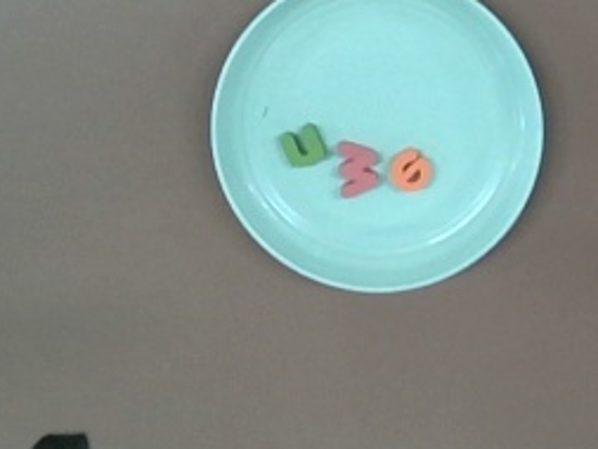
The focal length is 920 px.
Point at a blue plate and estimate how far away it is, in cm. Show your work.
Position in the image: (386, 60)
Edge pixels: (211, 131), (542, 131)
Apparent span = 542 - 211 = 331 px
True span ≈ 19.9 cm
Distance = focal length · true span / apparent span = 920 · 19.9 / 331 = 55.3 cm
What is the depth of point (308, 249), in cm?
57.7
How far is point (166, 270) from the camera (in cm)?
59.5
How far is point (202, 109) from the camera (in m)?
0.57
